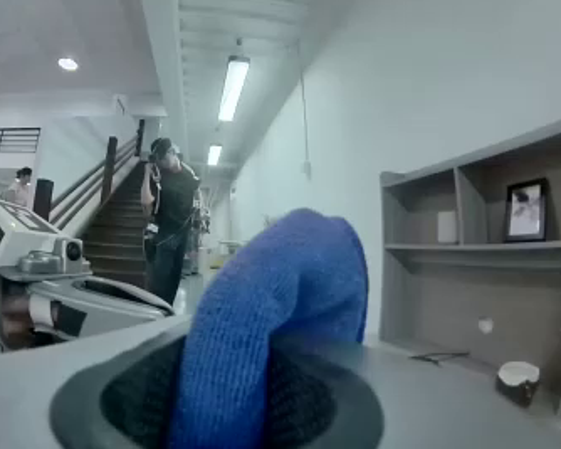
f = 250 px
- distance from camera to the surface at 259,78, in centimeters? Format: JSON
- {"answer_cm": 263.5}
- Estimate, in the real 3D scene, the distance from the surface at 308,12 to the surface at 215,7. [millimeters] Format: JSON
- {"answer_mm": 795}
